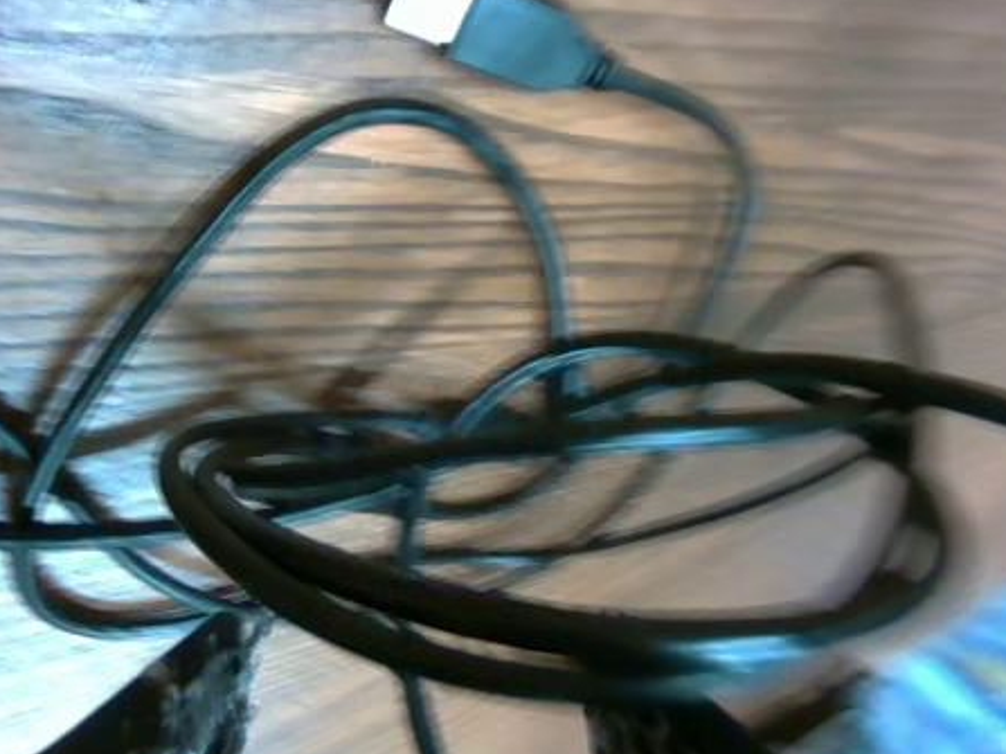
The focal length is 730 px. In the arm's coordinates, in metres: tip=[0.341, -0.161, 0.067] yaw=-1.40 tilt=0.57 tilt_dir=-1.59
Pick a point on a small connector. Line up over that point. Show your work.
Small connector: pixel (507, 32)
Where the gripper would land: (225, 390)
Gap right in the picture ~ 0.057 m
Gap up in the picture ~ 0.064 m
Picture right, in the arm's axes = (cos(yaw), sin(yaw)) = (cos(-1.40), sin(-1.40)) = (0.170, -0.985)
Picture up, in the arm's axes = (-sin(yaw), cos(yaw)) = (0.985, 0.170)
Move = gap right * picture right + gap up * picture up = 0.057 * (0.170, -0.985) + 0.064 * (0.985, 0.170) = (0.073, -0.045) m
Target = tip + move = (0.341, -0.161) + (0.073, -0.045) = (0.414, -0.206) m
Distance to move = sqrt(0.073**2 + (-0.045)**2) = 0.086 m
Lined up before moving (within 0.02 m)? 0.086 >= 0.02, so no
